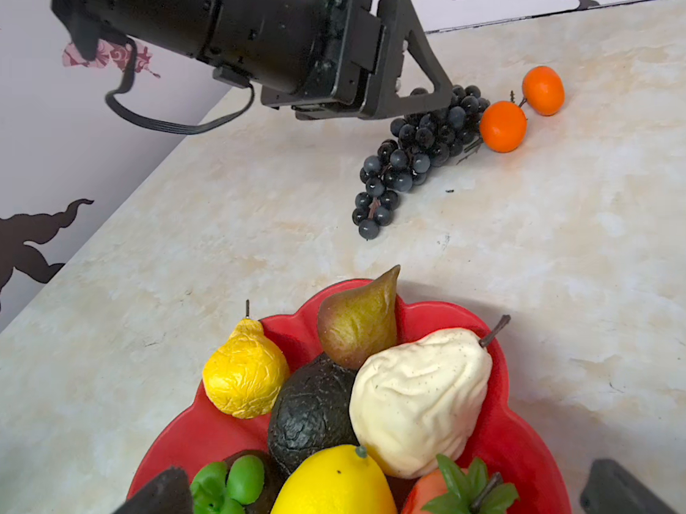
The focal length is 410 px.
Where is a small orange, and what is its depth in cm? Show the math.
Position in the image: (544, 91)
Endpoints: (528, 72), (561, 107)
Size in pixels = √((561 - 528)² + (107 - 72)²) = 48 px
True size ≈ 4.4 cm
Depth = focal length × true size / size in pixels = 410 × 4.4 / 48 = 37.6 cm
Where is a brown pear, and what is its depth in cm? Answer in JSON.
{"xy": [356, 313], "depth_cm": 25.0}
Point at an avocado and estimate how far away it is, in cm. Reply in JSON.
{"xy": [312, 407], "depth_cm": 24.4}
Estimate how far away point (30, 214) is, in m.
0.608
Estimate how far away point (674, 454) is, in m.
0.213
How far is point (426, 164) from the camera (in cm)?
38.2
